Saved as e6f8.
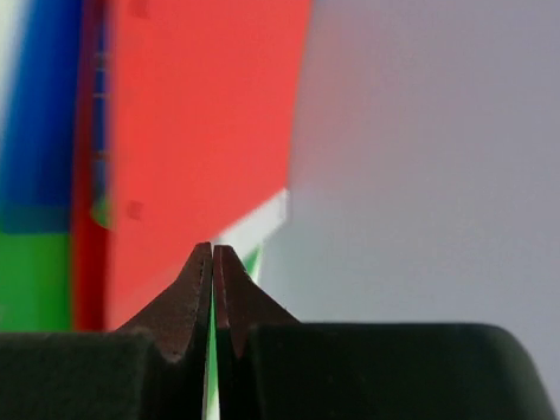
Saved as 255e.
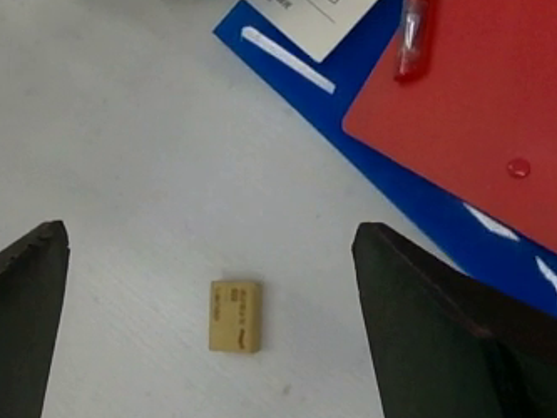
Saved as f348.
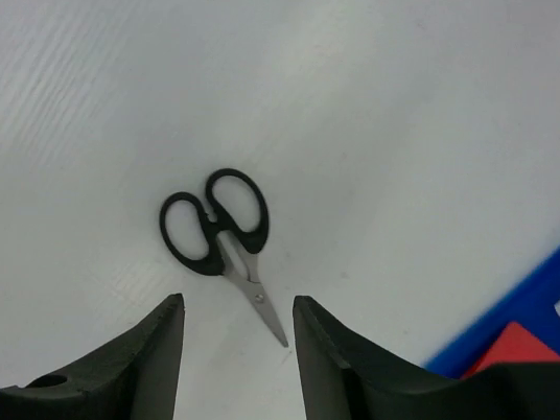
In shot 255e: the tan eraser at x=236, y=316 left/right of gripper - Right
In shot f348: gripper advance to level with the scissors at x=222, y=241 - 71mm
